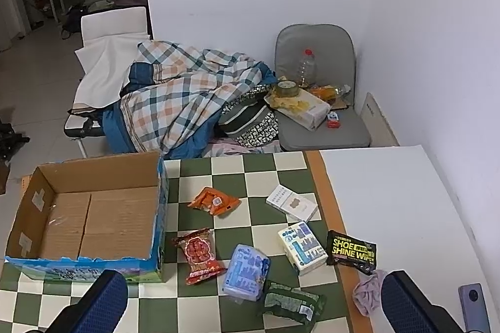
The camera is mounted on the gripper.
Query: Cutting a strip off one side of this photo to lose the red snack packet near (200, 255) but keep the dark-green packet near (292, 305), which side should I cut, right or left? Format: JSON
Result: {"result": "left"}
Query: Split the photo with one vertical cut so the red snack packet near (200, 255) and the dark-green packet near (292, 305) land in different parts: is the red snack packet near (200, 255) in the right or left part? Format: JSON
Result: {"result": "left"}
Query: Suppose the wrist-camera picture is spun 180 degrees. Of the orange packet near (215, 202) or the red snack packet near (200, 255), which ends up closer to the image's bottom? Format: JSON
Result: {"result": "the orange packet"}
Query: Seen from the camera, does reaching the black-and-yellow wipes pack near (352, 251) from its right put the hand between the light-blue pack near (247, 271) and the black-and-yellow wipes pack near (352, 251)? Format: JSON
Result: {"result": "no"}
